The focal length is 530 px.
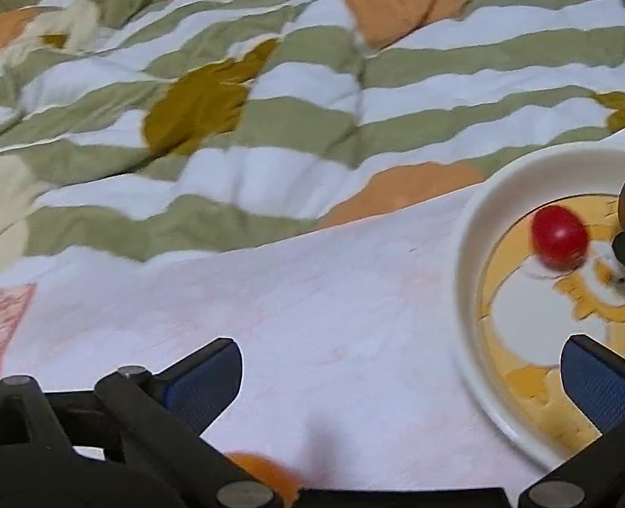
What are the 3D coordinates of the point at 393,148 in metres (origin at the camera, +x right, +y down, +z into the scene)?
(0.090, -0.119, 0.585)

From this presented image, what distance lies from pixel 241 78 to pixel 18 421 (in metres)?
0.622

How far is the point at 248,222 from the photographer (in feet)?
1.705

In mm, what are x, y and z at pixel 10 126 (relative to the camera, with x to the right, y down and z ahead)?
(-482, -187, 716)

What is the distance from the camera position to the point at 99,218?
0.579 m

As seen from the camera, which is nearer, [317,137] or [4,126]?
[317,137]

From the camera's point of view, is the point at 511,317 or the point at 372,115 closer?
the point at 511,317

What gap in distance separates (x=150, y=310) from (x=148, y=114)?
16.88 inches

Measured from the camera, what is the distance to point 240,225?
51.5cm

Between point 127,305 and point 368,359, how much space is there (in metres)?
0.145

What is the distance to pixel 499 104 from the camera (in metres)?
0.593

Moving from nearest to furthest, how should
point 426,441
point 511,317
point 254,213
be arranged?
1. point 426,441
2. point 511,317
3. point 254,213

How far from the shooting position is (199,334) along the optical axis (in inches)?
10.82

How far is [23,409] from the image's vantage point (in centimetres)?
8.7

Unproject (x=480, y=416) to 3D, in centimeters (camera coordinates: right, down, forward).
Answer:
(7.6, 7.7, 22.9)

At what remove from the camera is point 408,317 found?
26.4 centimetres

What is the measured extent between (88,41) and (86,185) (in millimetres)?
357

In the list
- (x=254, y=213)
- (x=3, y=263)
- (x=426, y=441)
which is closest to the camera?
(x=426, y=441)

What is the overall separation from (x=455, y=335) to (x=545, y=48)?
595 millimetres

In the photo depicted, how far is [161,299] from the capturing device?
29.8 centimetres

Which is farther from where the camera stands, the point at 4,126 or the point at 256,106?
the point at 4,126

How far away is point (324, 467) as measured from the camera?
22.7cm

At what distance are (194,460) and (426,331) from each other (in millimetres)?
198
